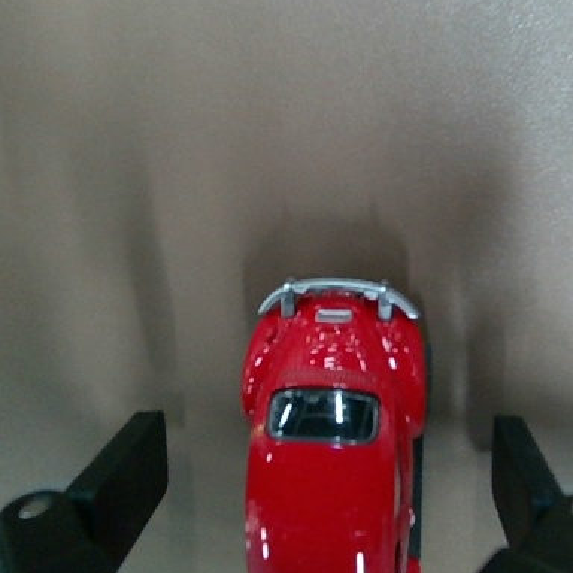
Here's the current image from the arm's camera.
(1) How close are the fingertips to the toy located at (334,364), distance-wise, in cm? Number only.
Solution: 5.1
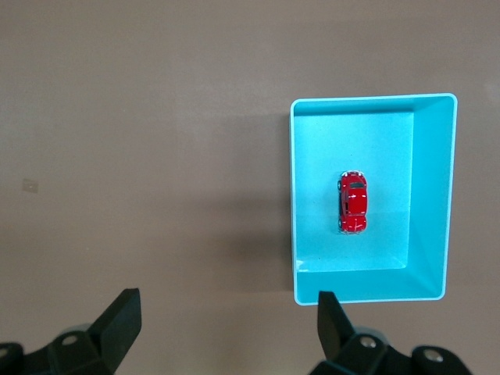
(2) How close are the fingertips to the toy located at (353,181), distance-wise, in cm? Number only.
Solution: 40.3
